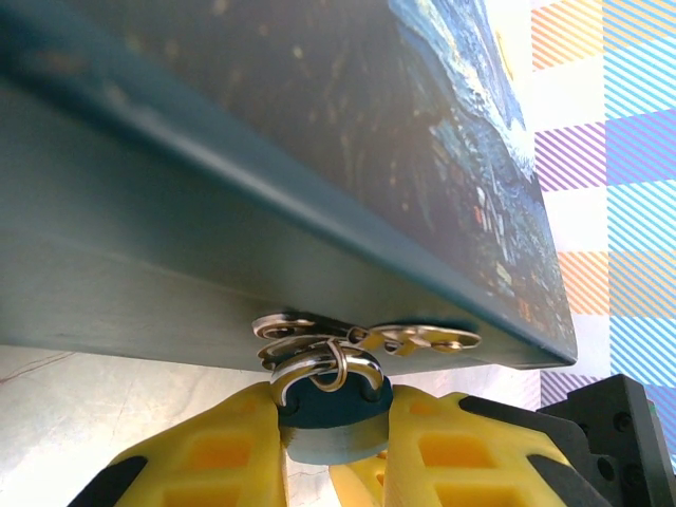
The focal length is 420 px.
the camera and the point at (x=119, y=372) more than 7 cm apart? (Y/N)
Y
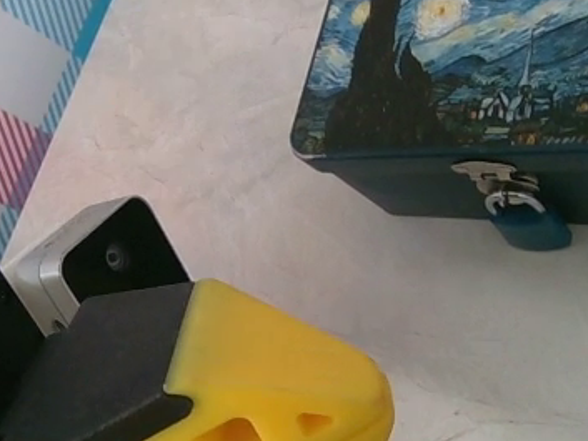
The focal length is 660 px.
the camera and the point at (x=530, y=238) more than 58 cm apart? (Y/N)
N
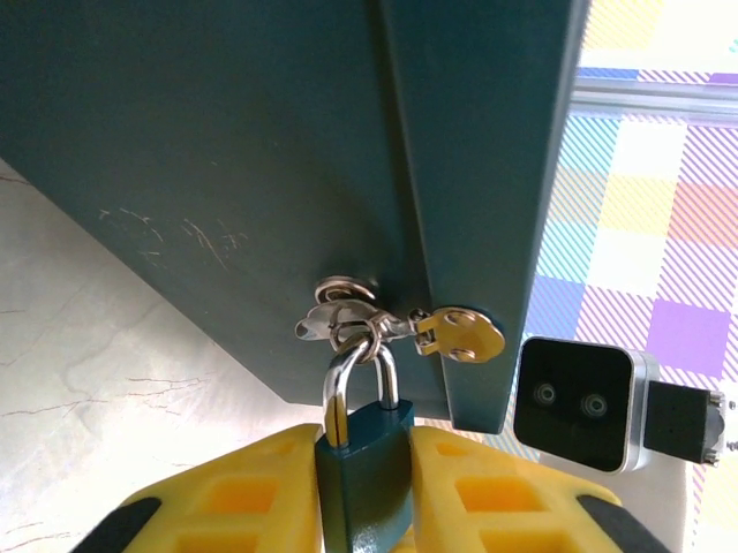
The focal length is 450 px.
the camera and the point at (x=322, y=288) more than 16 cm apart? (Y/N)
N
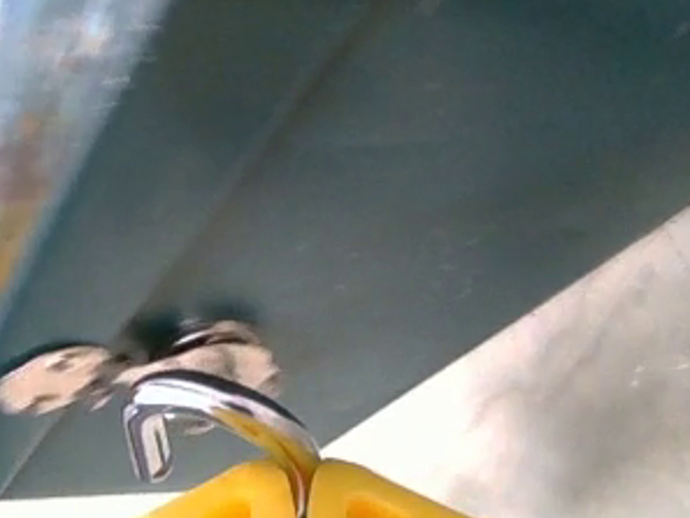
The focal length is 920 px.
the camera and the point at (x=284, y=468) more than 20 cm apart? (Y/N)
N
